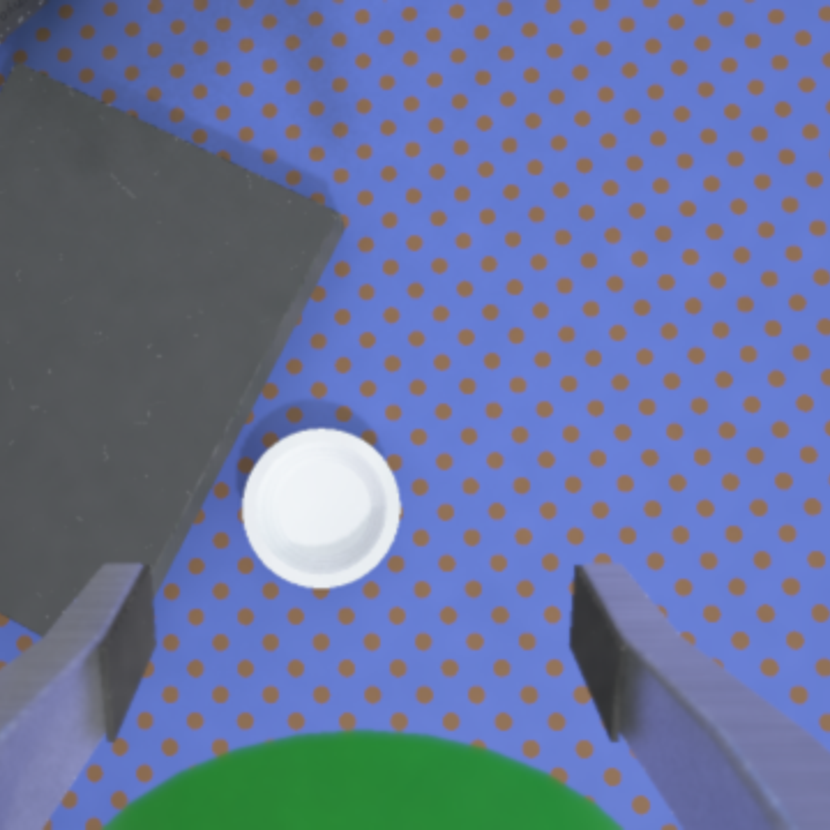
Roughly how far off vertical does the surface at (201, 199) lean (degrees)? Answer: 90°
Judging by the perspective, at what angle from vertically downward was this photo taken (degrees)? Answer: 7°
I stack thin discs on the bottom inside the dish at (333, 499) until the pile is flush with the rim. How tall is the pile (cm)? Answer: 1 cm
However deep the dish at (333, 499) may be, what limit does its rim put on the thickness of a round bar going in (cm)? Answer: 5 cm
